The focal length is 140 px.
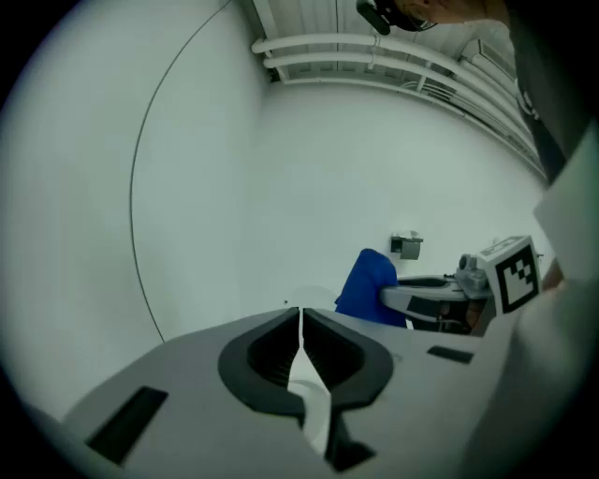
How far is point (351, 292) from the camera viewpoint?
0.175m

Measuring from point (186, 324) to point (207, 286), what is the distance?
23.0cm

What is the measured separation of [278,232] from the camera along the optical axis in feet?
3.117

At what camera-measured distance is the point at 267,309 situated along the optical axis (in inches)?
37.38

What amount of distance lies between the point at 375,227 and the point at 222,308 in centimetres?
114.0

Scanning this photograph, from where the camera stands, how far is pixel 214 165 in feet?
2.195

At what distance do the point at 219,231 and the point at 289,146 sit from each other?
2.597ft

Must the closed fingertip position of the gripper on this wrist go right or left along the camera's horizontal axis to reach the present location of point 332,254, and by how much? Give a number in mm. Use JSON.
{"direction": "right", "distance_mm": 203}

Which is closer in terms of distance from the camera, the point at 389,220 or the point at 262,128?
the point at 389,220

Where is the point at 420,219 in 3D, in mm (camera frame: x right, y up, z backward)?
(844, 137, -809)

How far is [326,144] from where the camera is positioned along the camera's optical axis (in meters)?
0.918

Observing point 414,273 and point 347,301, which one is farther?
point 414,273

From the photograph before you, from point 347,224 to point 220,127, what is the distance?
986 mm

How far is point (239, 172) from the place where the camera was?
2.942 feet

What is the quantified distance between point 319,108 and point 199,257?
55.26 inches

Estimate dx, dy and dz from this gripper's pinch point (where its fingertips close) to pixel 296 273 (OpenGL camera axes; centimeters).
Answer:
(-3.3, -17.9, -81.6)

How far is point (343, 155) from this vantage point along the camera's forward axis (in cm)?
89.8

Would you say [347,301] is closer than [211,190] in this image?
Yes

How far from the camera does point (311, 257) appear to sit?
0.914 meters

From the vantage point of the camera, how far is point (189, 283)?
57.6cm

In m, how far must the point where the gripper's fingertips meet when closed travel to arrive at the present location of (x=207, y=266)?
0.789

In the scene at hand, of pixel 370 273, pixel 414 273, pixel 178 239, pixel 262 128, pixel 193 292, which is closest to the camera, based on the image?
pixel 370 273

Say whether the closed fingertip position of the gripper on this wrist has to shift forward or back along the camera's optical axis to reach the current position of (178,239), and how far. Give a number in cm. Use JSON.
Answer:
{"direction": "forward", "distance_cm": 40.0}

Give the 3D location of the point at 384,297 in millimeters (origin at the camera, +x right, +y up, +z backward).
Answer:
(103, -73, -151)

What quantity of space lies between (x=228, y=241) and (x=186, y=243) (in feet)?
1.059

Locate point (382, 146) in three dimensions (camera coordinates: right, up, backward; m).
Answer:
(0.614, 0.692, -0.856)

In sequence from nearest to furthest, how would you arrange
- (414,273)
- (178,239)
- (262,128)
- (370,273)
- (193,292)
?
1. (370,273)
2. (178,239)
3. (193,292)
4. (414,273)
5. (262,128)
